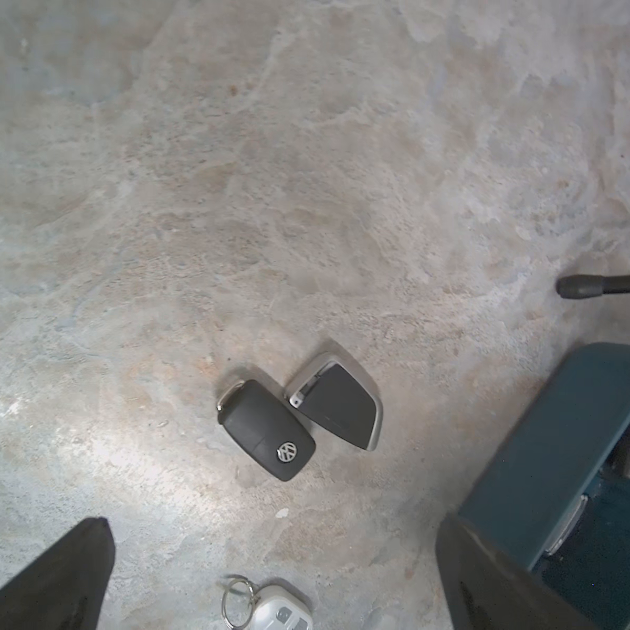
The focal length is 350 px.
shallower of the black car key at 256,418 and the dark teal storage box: the black car key
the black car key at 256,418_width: 3.2 centimeters
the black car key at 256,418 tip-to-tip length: 6.4 centimeters
